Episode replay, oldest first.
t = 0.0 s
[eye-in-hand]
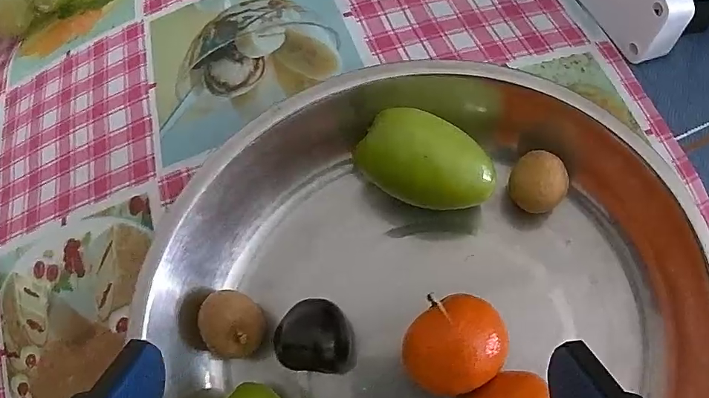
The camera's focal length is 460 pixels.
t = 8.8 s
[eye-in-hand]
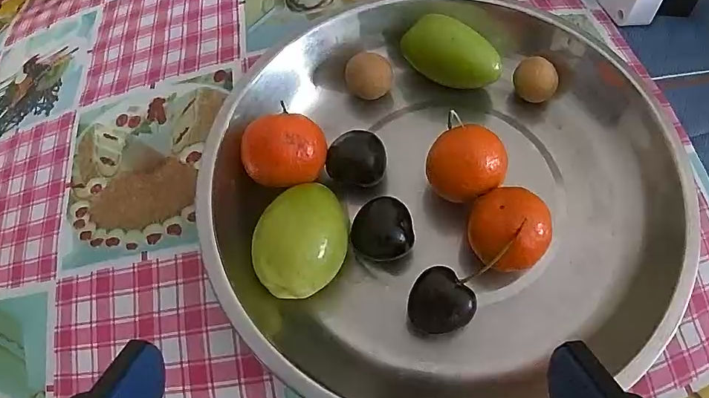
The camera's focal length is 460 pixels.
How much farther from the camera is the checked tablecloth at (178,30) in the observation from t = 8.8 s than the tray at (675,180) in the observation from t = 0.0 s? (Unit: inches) 5.5 inches
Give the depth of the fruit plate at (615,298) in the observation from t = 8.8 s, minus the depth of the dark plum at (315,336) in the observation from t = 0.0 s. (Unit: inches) 1.0 inches
